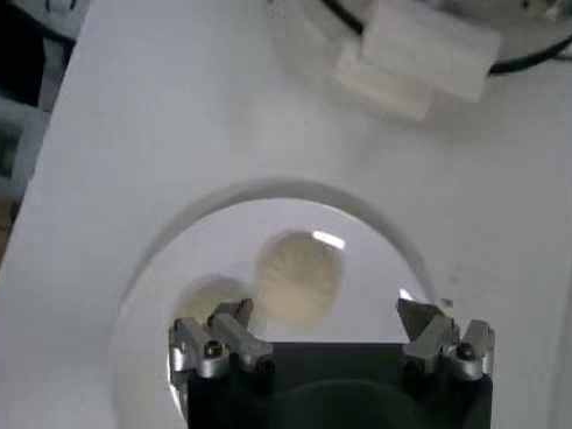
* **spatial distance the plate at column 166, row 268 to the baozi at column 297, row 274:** 12.8 cm
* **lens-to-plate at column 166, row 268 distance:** 36.6 cm
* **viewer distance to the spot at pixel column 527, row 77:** 44.2 cm
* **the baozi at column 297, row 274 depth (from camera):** 39.1 cm
